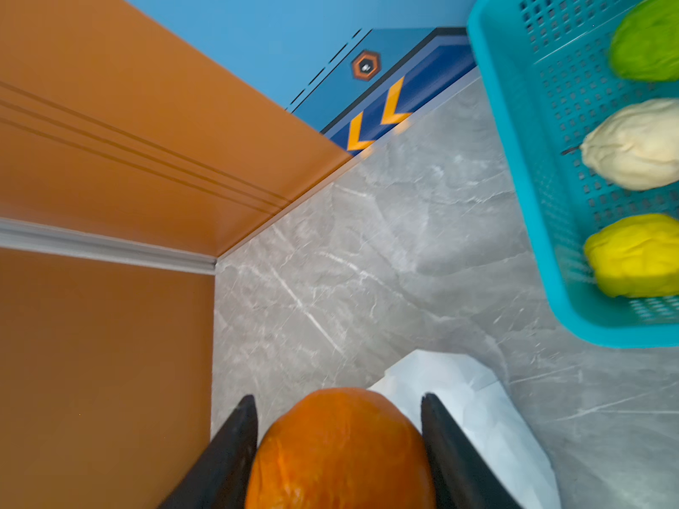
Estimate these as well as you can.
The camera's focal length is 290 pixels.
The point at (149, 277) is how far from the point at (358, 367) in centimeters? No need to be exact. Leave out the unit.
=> 67
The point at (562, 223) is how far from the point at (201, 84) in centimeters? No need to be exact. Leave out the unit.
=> 48
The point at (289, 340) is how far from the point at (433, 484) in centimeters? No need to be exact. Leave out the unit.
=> 54
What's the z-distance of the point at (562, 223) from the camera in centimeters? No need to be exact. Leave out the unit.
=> 27
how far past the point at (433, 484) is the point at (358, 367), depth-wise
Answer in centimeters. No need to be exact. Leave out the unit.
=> 39
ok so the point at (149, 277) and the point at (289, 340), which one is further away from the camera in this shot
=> point at (149, 277)
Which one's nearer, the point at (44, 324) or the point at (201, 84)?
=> point at (201, 84)
